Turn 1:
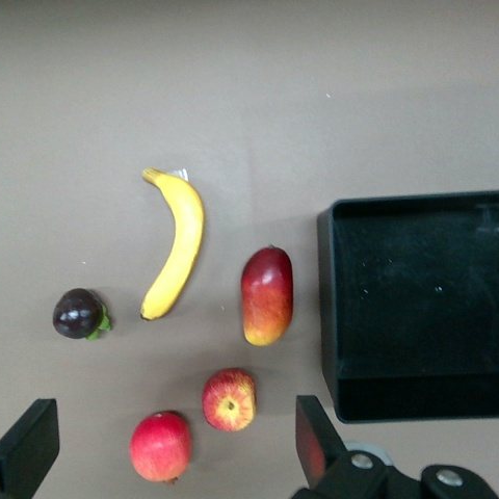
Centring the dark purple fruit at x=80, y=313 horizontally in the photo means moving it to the right.
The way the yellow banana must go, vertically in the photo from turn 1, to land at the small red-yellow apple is down.
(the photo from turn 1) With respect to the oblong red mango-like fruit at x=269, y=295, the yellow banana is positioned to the left in the frame.
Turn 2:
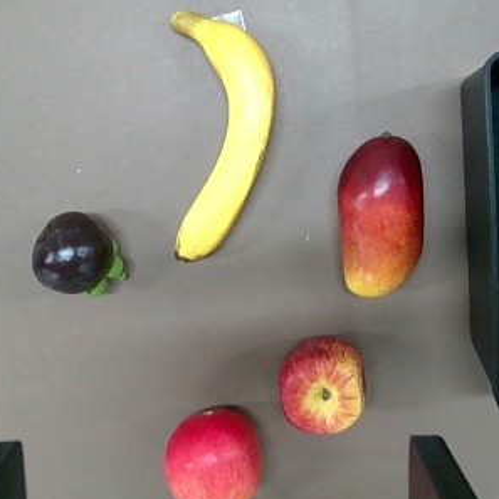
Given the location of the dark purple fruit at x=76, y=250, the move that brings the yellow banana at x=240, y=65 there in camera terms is 0.120 metres to the left, 0.136 metres down and 0.002 metres forward.
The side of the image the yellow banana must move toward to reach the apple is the right.
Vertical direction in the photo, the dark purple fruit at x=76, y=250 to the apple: down.
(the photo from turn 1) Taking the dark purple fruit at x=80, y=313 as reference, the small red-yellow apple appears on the right side in the photo.
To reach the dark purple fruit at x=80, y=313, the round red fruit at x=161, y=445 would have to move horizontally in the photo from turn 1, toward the left.
